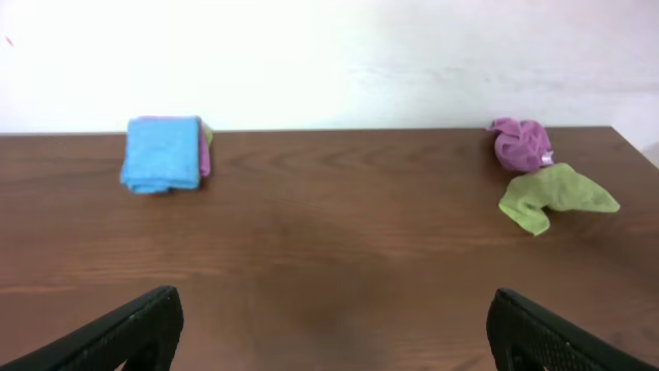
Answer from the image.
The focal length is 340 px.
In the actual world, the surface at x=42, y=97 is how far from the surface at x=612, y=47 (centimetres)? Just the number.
126
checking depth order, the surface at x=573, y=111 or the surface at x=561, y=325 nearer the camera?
surface at x=561, y=325
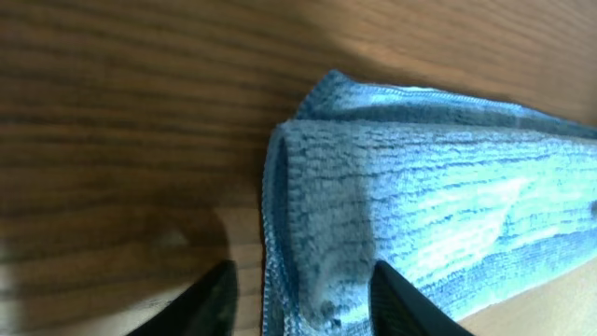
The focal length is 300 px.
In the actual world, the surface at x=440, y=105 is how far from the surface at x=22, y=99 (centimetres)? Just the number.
15
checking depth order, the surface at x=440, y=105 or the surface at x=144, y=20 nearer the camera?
surface at x=144, y=20
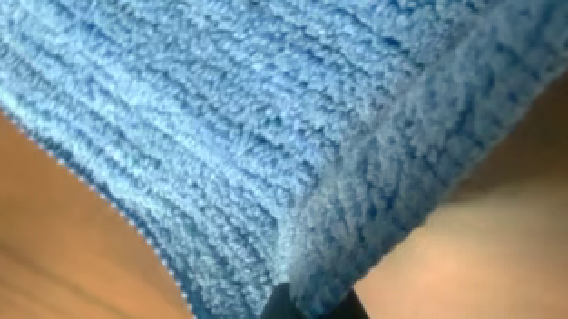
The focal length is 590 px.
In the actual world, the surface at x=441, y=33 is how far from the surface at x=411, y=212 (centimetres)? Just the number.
3
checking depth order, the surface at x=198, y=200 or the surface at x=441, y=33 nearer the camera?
surface at x=441, y=33
